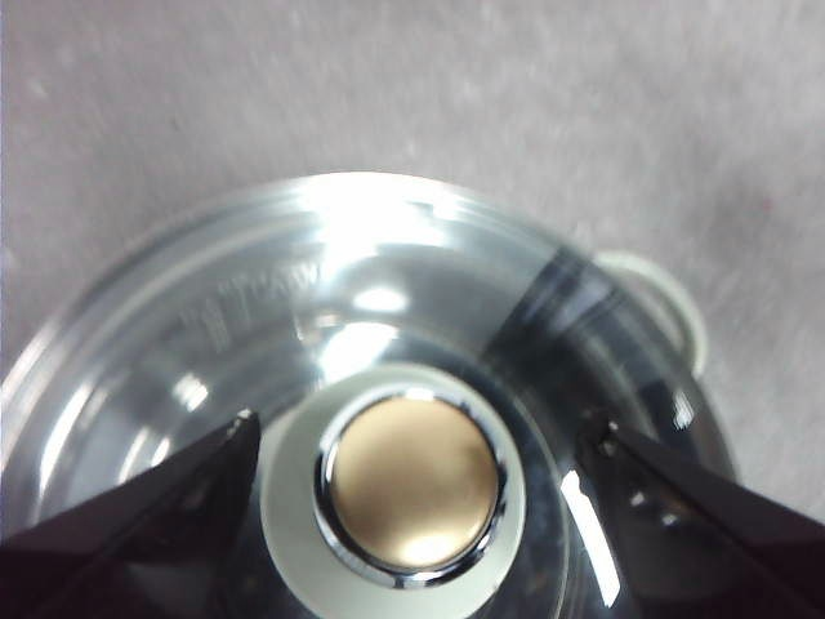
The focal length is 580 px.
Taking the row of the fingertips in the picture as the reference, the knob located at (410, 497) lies below it.
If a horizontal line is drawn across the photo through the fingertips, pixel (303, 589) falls below it.
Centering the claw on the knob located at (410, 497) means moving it 0.1 inches left and 0.6 inches down.
